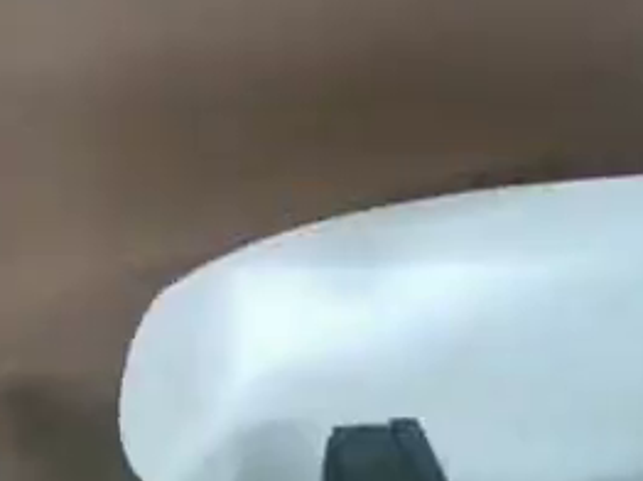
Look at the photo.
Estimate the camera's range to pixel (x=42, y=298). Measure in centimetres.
17.7

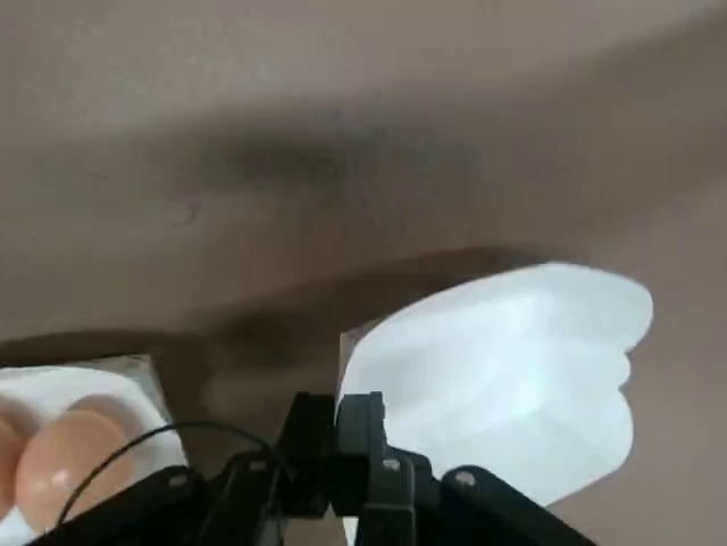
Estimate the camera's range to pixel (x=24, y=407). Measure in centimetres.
19.5

